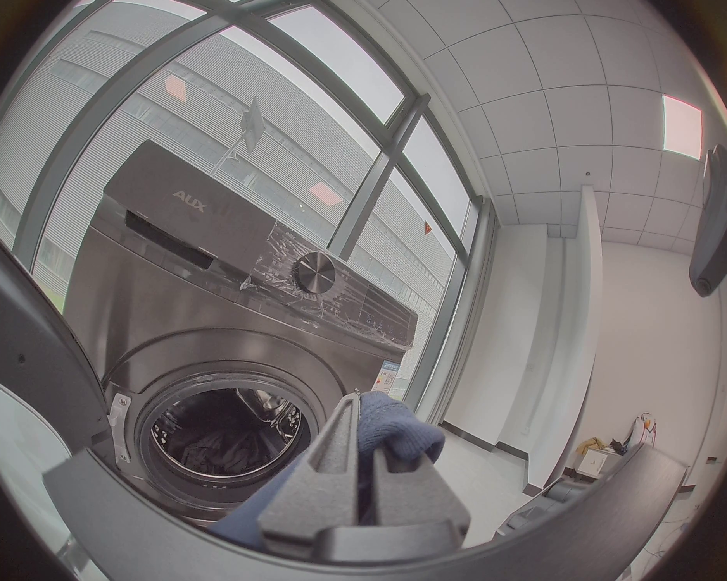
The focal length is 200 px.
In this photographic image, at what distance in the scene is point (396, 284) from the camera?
159.7 centimetres

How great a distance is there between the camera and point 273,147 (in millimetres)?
870

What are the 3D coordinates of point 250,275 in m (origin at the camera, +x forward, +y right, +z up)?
(0.223, -0.137, 0.019)

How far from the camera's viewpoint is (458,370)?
2.08 metres

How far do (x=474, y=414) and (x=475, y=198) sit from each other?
2716 millimetres

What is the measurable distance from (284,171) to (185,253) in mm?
996

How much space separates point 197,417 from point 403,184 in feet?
5.94

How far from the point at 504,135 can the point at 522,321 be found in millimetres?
2012

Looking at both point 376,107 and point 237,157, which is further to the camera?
point 376,107

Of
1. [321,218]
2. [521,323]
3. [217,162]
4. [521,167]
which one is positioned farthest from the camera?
[521,323]

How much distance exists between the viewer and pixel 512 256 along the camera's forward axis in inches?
90.58

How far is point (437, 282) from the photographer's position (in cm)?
206.7

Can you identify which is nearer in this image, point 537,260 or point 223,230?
point 223,230

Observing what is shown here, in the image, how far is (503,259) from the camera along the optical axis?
2.38 metres

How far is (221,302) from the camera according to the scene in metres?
0.21

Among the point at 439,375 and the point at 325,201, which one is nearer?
the point at 325,201

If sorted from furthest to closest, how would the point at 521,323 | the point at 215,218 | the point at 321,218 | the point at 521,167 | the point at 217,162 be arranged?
the point at 521,323
the point at 521,167
the point at 321,218
the point at 217,162
the point at 215,218

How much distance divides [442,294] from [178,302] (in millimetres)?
2276

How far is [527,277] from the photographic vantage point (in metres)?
2.10

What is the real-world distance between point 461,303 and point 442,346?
52.7 centimetres

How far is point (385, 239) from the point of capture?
143.7cm

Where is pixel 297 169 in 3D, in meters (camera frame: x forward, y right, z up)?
(0.987, -0.363, 0.679)

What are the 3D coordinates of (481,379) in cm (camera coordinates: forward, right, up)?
(206.0, 139.7, -104.6)
